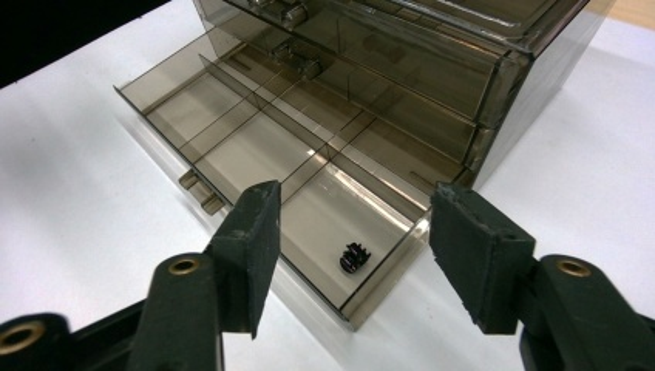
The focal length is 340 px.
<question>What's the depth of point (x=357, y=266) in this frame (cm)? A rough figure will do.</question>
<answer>17 cm</answer>
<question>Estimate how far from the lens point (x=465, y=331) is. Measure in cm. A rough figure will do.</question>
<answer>16 cm</answer>
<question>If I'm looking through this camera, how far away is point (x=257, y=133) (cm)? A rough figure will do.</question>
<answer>24 cm</answer>
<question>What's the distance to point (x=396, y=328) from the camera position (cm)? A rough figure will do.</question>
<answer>16 cm</answer>
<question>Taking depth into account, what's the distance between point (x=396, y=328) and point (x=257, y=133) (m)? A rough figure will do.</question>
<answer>0.15 m</answer>
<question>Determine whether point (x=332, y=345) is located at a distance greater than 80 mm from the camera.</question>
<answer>Yes</answer>
